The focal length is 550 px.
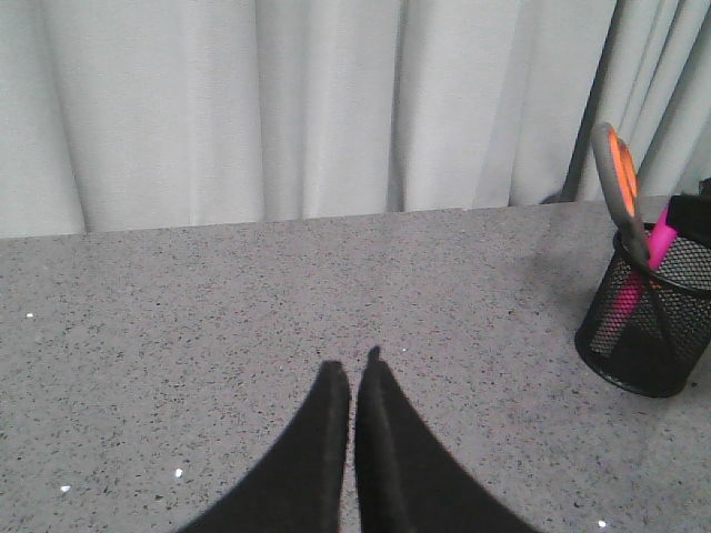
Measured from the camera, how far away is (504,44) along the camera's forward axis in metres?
0.505

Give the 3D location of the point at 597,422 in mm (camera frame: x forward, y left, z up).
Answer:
(368, -160, -119)

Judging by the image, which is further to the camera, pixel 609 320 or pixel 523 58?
pixel 523 58

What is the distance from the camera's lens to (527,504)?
31.3 centimetres

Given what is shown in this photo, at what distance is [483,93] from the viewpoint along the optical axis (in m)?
0.532

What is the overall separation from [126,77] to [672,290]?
43.2cm

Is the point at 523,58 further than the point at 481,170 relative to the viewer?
No

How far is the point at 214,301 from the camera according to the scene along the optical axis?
429mm

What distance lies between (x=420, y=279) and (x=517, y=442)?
17.4 centimetres

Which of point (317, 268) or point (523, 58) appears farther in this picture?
point (523, 58)

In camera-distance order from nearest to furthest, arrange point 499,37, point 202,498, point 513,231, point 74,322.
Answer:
point 202,498, point 74,322, point 499,37, point 513,231

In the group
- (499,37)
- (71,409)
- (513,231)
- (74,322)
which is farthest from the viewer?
(513,231)

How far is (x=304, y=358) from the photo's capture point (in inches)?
15.34

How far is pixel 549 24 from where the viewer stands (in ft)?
1.811

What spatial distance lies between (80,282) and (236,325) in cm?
13.1

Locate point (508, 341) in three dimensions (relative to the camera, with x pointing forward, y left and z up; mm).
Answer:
(430, -119, -76)

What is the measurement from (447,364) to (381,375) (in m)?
0.312

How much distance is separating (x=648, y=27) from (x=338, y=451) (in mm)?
619

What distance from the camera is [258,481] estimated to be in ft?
0.229

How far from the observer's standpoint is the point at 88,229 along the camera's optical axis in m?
0.527

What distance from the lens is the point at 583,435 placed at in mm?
358

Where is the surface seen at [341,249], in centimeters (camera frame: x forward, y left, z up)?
(51.4, 1.4, -0.4)

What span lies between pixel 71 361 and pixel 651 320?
383 mm
